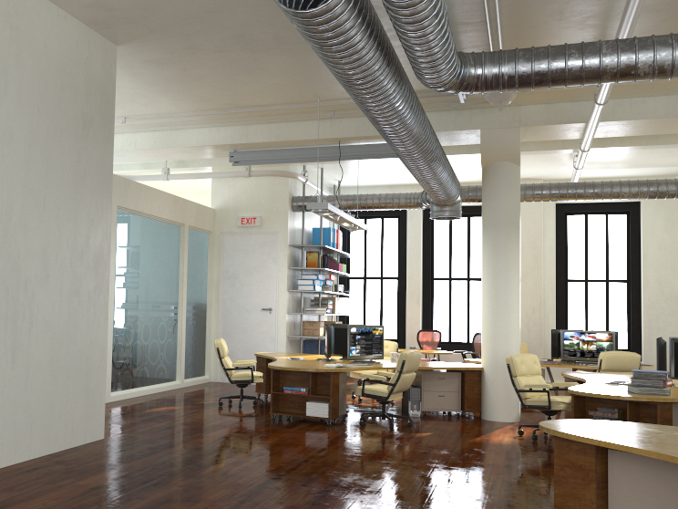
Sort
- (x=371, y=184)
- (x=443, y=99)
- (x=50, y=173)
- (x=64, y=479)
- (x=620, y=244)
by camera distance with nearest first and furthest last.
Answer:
(x=64, y=479)
(x=50, y=173)
(x=443, y=99)
(x=371, y=184)
(x=620, y=244)

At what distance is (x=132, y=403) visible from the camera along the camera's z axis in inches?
468

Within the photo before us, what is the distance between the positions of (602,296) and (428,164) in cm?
1684

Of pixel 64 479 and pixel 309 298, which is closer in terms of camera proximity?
pixel 64 479

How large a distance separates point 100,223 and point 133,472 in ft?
9.48

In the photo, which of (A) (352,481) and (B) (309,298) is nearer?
(A) (352,481)

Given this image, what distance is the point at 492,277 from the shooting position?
12.4 m

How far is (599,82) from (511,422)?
6.29 metres

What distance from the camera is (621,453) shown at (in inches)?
222

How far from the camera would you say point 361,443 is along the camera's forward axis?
30.9ft

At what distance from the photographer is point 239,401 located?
1290 cm

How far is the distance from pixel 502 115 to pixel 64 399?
7.49m

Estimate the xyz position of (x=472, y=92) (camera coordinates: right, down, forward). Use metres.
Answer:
(1.10, -1.38, 7.30)

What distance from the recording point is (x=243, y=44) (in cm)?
905

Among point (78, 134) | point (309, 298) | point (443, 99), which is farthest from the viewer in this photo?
point (309, 298)

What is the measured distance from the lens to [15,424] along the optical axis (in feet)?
22.8

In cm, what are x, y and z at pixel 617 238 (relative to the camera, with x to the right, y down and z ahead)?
(798, -47, 2623)

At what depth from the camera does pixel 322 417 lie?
35.4 feet

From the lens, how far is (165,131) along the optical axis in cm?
1328

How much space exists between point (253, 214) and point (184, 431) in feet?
24.0

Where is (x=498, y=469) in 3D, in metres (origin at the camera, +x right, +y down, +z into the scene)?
(1.49, 2.08, 8.37)

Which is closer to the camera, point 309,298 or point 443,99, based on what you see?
point 443,99

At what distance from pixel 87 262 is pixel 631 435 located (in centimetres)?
523
